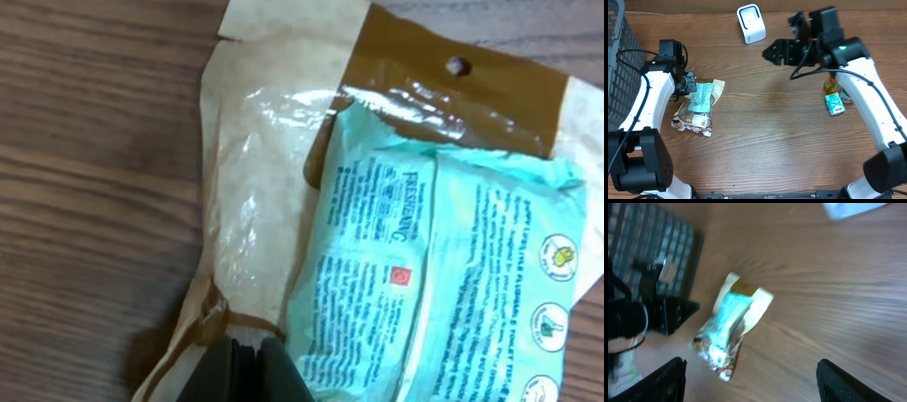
Prompt: Is the teal packet @ (442, 293) beyond where the jaws end up after a 8.1 centimeters advance along their pointing direction?
Response: No

Prompt: Distance of the tan pouch @ (260, 175) from the gripper fingertips?
Response: 6.6 centimeters

Prompt: In which direction and by how much should the end effector translate sideways to align with the teal packet @ (442, 293)?
Response: Right by 5.4 centimeters

